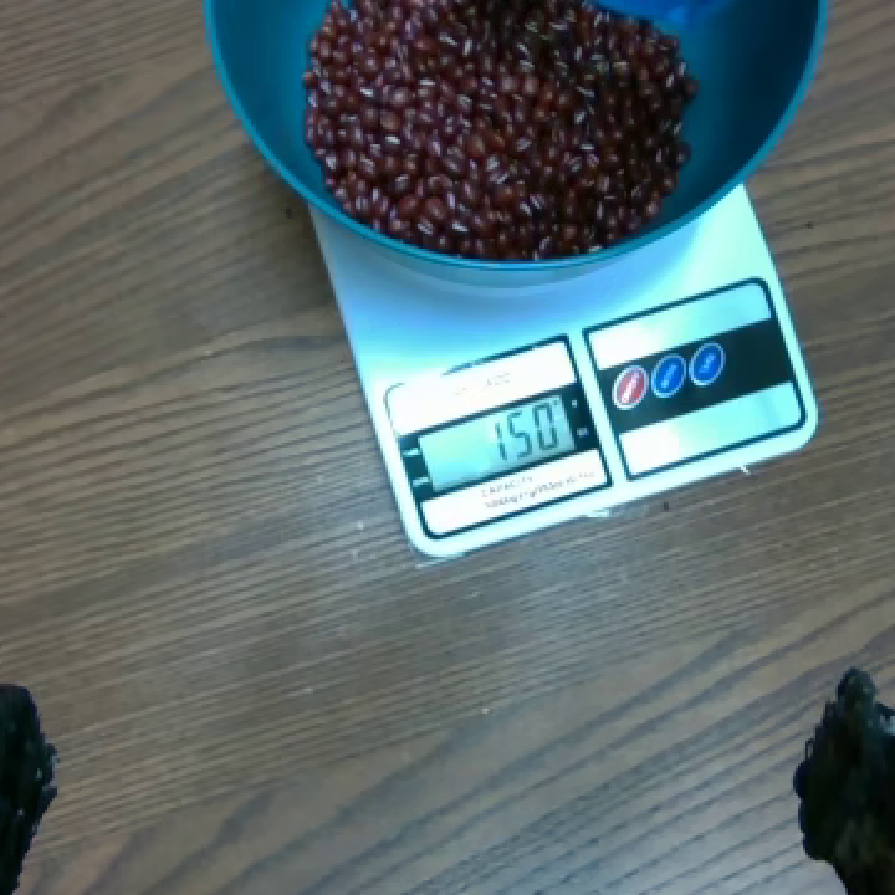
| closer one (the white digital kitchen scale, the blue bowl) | The blue bowl. |
